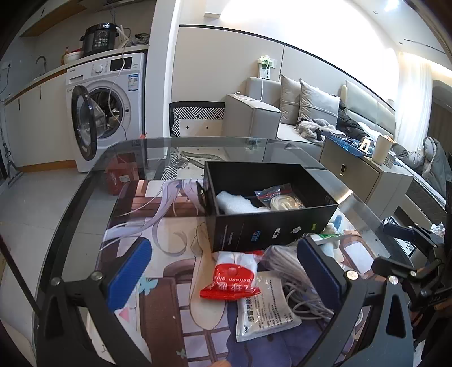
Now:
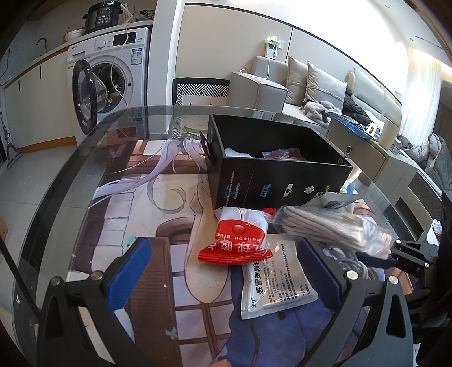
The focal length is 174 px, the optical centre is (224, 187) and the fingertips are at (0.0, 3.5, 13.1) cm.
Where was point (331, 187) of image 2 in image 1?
[317, 224]
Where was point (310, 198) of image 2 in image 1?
[298, 235]
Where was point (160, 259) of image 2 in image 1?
[168, 296]
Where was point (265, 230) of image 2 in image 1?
[255, 270]
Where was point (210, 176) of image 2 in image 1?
[207, 219]
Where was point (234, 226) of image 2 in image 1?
[228, 269]
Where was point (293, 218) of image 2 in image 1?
[279, 258]
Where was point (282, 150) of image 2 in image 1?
[273, 187]
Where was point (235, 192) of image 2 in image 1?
[229, 239]
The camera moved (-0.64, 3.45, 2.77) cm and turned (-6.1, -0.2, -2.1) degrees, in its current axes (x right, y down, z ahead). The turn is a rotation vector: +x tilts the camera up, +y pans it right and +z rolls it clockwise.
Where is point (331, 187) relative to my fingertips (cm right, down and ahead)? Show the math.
Match in image 1: (317, 224)
Lens distortion: too large to triangulate
Depth ≈ 19.8 cm
Right of the camera ≈ 14.0 cm
Down from the camera ≈ -0.1 cm
From the fingertips = (right, down, depth) − fingertips = (14.0, -0.1, 19.8) − (0.0, 3.5, 13.1) = (14.0, -3.6, 6.7) cm
Between the fingers? no
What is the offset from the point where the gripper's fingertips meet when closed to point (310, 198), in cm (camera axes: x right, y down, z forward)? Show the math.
Match in image 1: (298, 235)
Lens distortion: too large to triangulate
Depth ≈ 20.4 cm
Right of the camera ≈ 11.0 cm
Down from the camera ≈ 1.4 cm
From the fingertips = (right, down, depth) − fingertips = (11.0, 1.4, 20.4) − (0.0, 3.5, 13.1) = (11.0, -2.1, 7.3) cm
Between the fingers? no
